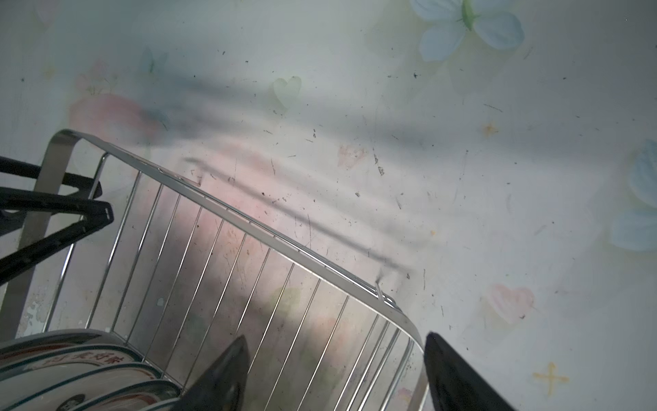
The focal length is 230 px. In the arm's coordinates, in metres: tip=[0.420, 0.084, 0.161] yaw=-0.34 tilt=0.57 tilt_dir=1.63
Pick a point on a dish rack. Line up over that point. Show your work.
Dish rack: pixel (361, 317)
Where the gripper would land: (365, 275)
Error right in the image ≈ -0.005 m
Error up in the image ≈ -0.041 m
Image right, in the arm's axes = (cos(yaw), sin(yaw)) = (cos(-0.34), sin(-0.34)) = (0.943, -0.333)
Image up, in the arm's axes = (-sin(yaw), cos(yaw)) = (0.333, 0.943)
Move = error right × image right + error up × image up = -0.005 × (0.943, -0.333) + (-0.041) × (0.333, 0.943) = (-0.018, -0.037) m
Target = tip + move = (0.420, 0.084) + (-0.018, -0.037) = (0.402, 0.047) m
Distance to move = √((-0.018)² + (-0.037)²) = 0.041 m
Lined up before moving (within 0.02 m)? 0.041 ≥ 0.02, so no
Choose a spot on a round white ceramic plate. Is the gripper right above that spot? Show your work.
Round white ceramic plate: pixel (103, 380)
Where the gripper would land: (365, 275)
Error right in the image ≈ -0.216 m
Error up in the image ≈ -0.076 m
Image right, in the arm's axes = (cos(yaw), sin(yaw)) = (cos(-0.34), sin(-0.34)) = (0.943, -0.333)
Image up, in the arm's axes = (-sin(yaw), cos(yaw)) = (0.333, 0.943)
Move = error right × image right + error up × image up = -0.216 × (0.943, -0.333) + (-0.076) × (0.333, 0.943) = (-0.229, 0.000) m
Target = tip + move = (0.420, 0.084) + (-0.229, 0.000) = (0.191, 0.084) m
Distance to move = √((-0.229)² + 0.000²) = 0.229 m
Lined up (within 0.02 m)? 0.229 ≥ 0.02, so no
